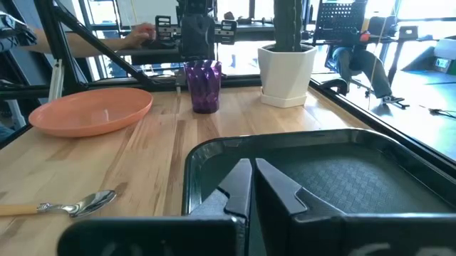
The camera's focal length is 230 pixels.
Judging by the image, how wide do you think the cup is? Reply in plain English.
That'd be about 7.3 cm.

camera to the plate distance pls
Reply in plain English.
57.0 cm, roughly.

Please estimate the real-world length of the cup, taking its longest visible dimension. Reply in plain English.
About 12.3 cm.

